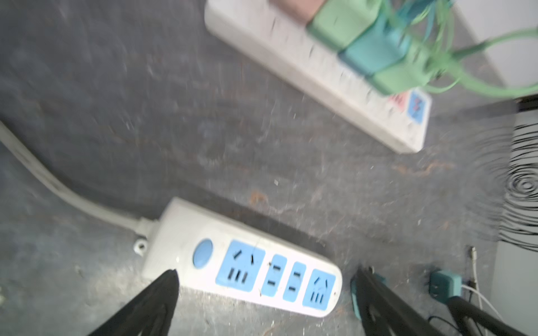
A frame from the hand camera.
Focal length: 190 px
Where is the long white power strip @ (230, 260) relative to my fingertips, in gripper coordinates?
2.8 cm to the left, 4.1 cm down, 4.4 cm forward.
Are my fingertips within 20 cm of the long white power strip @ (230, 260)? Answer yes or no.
Yes.
